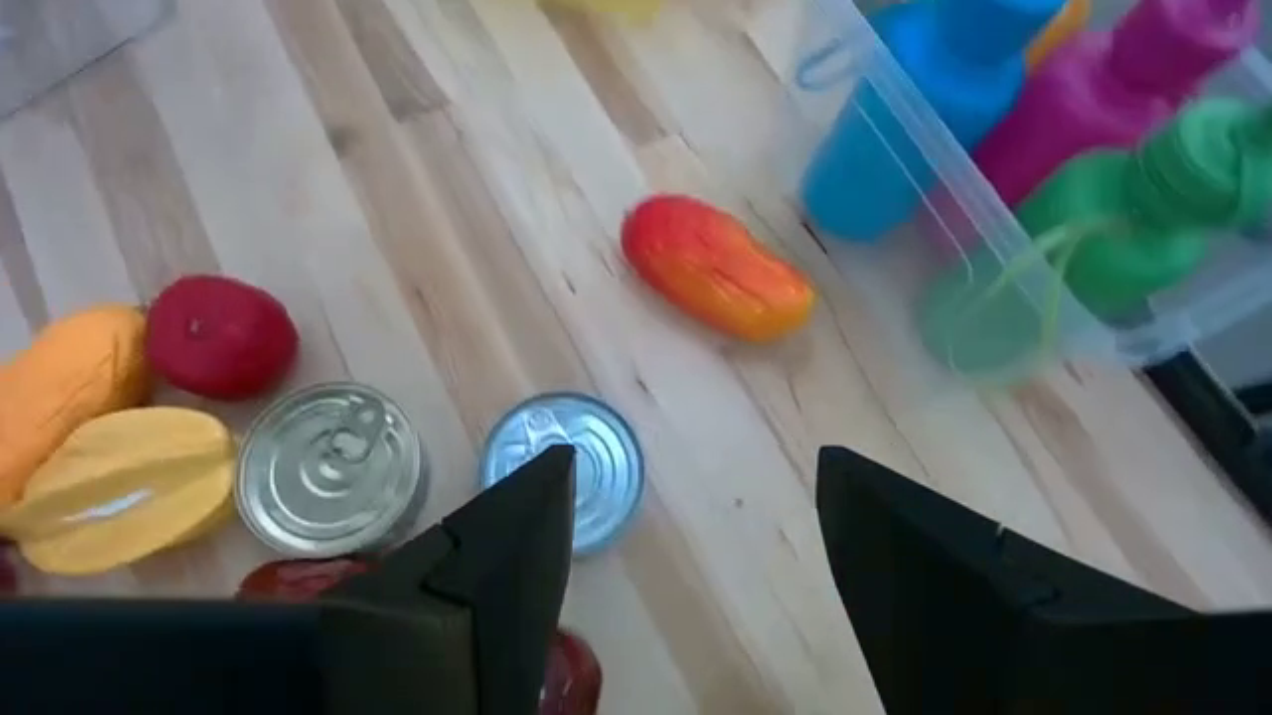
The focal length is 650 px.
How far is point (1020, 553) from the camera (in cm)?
6.8
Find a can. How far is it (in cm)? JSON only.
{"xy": [332, 465], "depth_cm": 31.4}
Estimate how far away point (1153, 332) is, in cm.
26.3
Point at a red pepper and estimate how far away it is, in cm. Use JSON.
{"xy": [223, 340], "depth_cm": 31.5}
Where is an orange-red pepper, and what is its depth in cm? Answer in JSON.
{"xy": [696, 255], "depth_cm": 35.9}
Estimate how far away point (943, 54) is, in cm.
30.1
